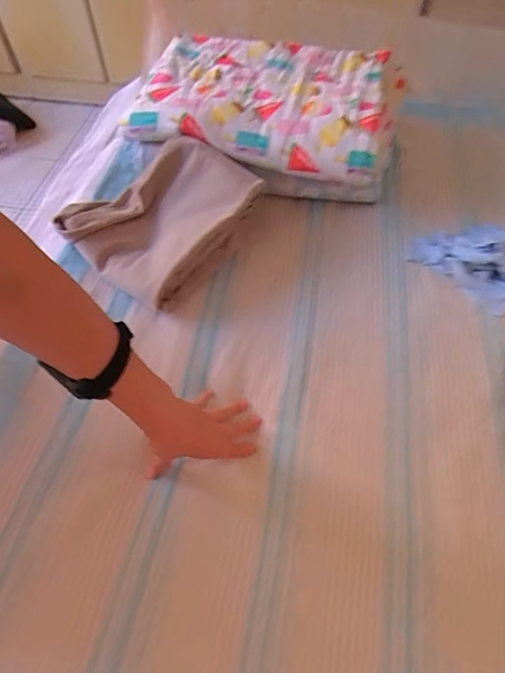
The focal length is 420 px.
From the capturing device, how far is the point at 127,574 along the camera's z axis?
502mm

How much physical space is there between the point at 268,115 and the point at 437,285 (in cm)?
43.8

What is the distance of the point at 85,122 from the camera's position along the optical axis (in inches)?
73.26

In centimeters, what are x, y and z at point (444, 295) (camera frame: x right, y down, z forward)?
(33.1, -7.1, 73.0)

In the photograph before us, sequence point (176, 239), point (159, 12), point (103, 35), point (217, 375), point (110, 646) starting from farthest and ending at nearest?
point (103, 35) > point (159, 12) > point (176, 239) > point (217, 375) > point (110, 646)

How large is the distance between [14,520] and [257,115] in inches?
29.70

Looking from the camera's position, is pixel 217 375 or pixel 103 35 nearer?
pixel 217 375

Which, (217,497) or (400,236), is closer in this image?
(217,497)

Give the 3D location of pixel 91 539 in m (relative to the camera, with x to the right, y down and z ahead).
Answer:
(-0.195, 0.244, 0.511)

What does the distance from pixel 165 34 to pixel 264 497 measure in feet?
3.346

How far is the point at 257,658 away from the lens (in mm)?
466

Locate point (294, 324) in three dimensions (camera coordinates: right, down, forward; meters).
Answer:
(0.070, -0.021, 0.715)

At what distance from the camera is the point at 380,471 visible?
0.558 m

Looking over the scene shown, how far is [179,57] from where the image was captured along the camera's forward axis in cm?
89.5

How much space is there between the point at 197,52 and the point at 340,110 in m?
0.376

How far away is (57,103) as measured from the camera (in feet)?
6.108

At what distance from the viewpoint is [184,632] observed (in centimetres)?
47.9

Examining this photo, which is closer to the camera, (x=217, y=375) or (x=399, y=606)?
(x=399, y=606)

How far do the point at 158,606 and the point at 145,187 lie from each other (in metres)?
0.674

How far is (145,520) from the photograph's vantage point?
53.1 cm

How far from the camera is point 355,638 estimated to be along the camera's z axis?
0.464m

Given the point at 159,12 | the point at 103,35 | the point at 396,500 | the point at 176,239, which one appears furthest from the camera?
the point at 103,35

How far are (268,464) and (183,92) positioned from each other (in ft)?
2.406
